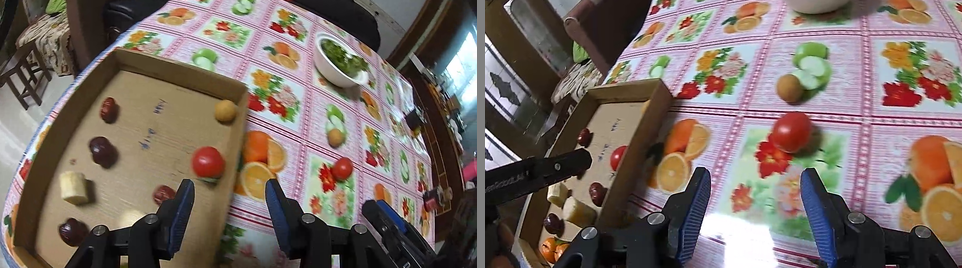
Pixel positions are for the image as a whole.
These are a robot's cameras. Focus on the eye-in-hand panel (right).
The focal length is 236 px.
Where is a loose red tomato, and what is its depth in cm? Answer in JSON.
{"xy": [791, 132], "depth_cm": 17.8}
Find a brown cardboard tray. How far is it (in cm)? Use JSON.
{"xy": [656, 100], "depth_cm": 26.0}
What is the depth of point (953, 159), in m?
0.133
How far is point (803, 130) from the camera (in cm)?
17.8
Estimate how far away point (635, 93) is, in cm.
30.8
